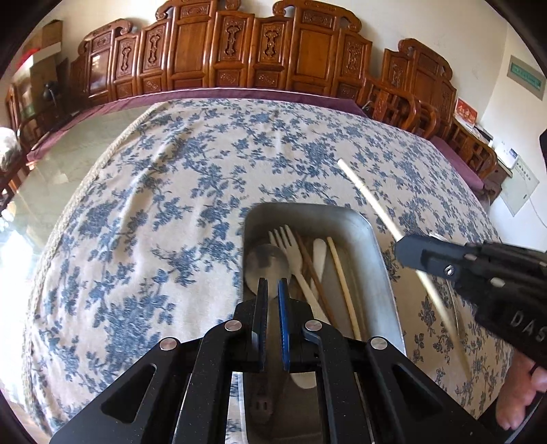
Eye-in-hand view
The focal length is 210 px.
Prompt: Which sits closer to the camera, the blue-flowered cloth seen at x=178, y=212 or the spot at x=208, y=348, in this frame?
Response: The spot at x=208, y=348.

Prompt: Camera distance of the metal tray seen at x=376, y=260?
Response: Approx. 0.176 metres.

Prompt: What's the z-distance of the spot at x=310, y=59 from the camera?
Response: Approx. 0.878 metres.

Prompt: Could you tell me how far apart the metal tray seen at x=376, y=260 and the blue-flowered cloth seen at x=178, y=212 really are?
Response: Approx. 0.228 metres.

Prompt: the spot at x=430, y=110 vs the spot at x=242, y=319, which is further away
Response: The spot at x=430, y=110.

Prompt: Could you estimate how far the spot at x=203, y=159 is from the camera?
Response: Approx. 0.305 metres.

